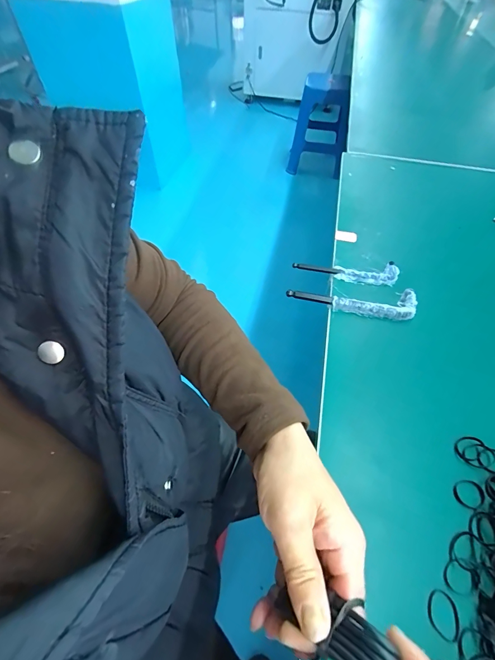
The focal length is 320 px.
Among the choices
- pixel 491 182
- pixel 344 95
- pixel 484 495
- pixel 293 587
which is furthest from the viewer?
pixel 344 95

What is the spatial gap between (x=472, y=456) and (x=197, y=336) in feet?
0.984

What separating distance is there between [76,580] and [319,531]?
0.430 feet

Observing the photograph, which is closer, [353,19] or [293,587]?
[293,587]

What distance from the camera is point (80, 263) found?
119mm

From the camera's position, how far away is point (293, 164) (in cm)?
205.0

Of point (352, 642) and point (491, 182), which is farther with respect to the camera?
point (491, 182)

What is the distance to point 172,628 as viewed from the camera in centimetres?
31.5

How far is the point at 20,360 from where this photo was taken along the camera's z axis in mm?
138

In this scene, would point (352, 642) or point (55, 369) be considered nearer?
point (55, 369)

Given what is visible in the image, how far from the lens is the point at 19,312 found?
0.428 feet

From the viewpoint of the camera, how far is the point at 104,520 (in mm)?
184

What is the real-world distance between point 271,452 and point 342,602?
86 mm

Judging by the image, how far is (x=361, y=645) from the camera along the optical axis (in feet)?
0.544

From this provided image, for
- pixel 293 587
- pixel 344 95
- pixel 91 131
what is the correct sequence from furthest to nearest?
pixel 344 95, pixel 293 587, pixel 91 131

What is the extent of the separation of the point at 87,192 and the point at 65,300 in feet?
0.142

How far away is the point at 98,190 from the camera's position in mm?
124

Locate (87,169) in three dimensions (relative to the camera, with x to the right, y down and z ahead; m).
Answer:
(-0.063, -0.064, 0.123)

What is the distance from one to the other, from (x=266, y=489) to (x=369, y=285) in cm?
34.7

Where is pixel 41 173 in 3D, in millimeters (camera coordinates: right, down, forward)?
(-80, -61, 122)

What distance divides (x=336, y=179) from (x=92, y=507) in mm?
2084

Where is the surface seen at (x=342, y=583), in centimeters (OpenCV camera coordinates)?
(5.4, 14.3, 18.5)

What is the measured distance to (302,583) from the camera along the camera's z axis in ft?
0.602
